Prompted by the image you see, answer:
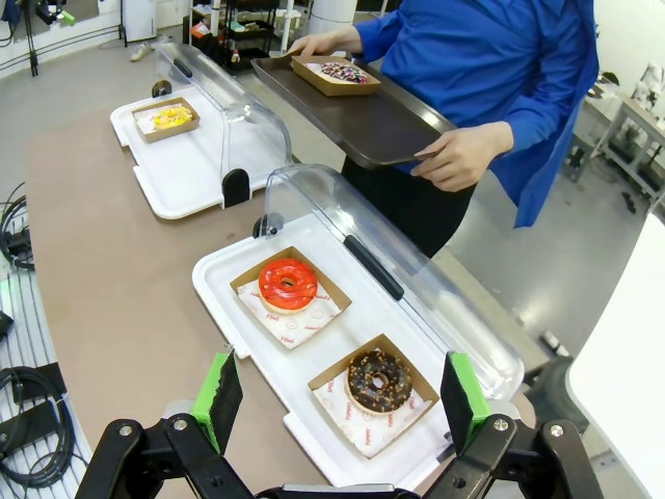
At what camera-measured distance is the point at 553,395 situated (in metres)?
1.130

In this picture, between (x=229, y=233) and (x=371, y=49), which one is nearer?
(x=229, y=233)

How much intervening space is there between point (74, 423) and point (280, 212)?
1.721ft

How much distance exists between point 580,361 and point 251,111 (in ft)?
2.592

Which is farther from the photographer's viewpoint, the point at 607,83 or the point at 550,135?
the point at 607,83

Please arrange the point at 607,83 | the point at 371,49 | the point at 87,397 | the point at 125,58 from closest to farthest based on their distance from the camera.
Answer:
1. the point at 87,397
2. the point at 371,49
3. the point at 607,83
4. the point at 125,58

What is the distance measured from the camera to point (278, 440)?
451mm

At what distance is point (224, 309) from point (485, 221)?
2.123m

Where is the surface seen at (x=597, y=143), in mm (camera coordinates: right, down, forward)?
(2928, -1249, 3308)

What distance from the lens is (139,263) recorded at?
0.576 metres

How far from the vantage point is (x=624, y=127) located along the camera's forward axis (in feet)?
13.069

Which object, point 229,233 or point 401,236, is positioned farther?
point 229,233

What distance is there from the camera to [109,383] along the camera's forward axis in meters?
0.445

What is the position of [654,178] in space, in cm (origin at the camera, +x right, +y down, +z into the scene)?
(408.6, -100.2, 346.0)

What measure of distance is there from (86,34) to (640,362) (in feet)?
15.285

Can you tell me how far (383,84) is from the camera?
700mm

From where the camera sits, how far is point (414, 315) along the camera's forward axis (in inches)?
15.15

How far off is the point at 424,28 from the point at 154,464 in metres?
0.789

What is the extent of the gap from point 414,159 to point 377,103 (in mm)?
195

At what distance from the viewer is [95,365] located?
1.489 feet

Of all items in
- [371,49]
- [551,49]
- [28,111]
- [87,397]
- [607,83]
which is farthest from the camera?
[607,83]

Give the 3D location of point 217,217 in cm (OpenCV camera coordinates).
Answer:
(-21.3, -7.2, 67.1)

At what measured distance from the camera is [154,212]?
0.651 m
